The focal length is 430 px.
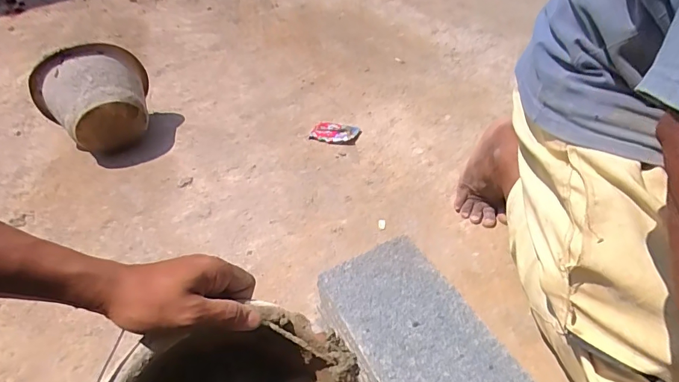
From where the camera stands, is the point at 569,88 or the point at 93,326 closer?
the point at 569,88

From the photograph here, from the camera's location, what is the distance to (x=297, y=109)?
119.2 cm

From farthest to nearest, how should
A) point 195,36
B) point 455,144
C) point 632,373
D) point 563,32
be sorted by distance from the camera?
point 195,36, point 455,144, point 563,32, point 632,373

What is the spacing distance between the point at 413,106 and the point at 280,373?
2.706 ft

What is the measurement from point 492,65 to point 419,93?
0.257 meters

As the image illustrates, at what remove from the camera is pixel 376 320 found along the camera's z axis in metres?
0.551

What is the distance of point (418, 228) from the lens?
79.2cm

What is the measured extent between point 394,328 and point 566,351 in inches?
8.10

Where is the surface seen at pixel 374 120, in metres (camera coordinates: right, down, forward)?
(0.090, -0.179, 1.086)

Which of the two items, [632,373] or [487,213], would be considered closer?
[632,373]

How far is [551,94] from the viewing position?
1.688 ft

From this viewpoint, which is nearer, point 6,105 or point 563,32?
point 563,32

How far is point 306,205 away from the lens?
867 mm

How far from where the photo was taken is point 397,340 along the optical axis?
52.6cm

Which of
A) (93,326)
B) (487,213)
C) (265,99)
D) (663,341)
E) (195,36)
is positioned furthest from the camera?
(195,36)

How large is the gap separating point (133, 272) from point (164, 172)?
695 mm

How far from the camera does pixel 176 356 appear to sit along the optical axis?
46.2 centimetres

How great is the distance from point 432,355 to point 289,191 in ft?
1.636

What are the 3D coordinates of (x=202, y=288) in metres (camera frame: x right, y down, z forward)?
(-0.119, 0.085, 0.370)

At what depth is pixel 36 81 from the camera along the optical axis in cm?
96.2

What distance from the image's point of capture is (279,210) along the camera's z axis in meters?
0.863

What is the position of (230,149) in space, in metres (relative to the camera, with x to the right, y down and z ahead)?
(-0.268, -0.102, 1.043)

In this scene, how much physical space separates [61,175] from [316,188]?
2.010 feet
